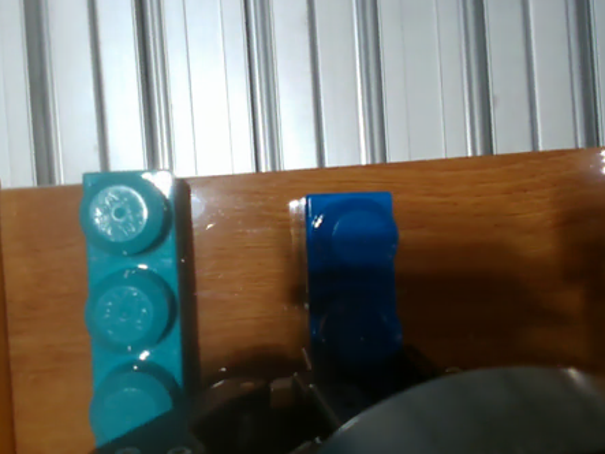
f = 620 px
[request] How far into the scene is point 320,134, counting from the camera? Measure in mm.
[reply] I'd say 258 mm.
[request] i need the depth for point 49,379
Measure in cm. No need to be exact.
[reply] The camera is 25 cm from point 49,379.
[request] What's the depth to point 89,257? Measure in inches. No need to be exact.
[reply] Around 8 in.
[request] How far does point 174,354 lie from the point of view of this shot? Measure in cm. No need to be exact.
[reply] The depth is 21 cm.
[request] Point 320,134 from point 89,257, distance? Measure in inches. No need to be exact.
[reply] ~4 in
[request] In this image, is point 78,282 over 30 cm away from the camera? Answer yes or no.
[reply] no
